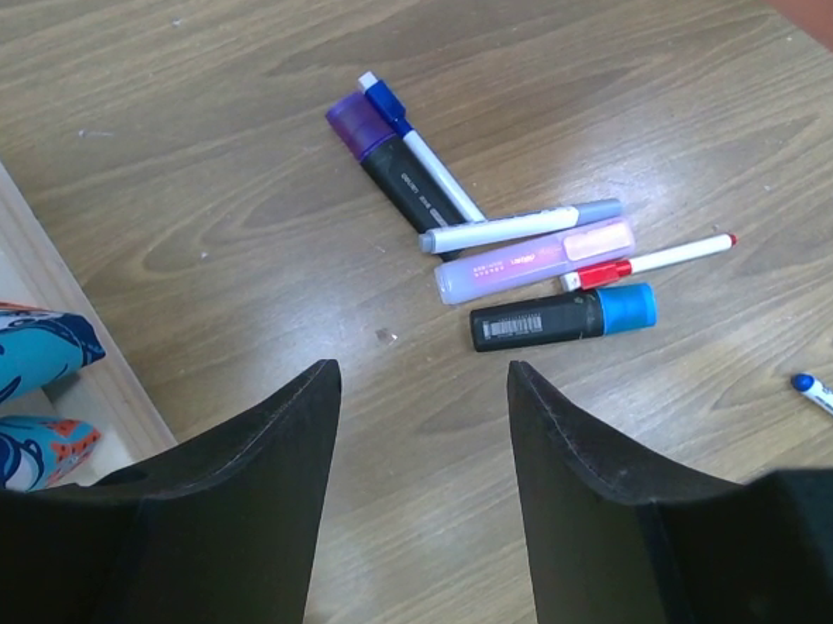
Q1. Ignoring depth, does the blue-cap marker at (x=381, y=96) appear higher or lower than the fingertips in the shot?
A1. higher

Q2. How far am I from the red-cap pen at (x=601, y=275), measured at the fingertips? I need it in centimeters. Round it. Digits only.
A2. 19

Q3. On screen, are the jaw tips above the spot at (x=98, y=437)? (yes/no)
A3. yes

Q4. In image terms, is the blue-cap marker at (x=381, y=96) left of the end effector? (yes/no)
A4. yes

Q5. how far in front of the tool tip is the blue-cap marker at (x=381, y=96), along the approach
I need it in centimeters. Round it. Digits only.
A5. 21

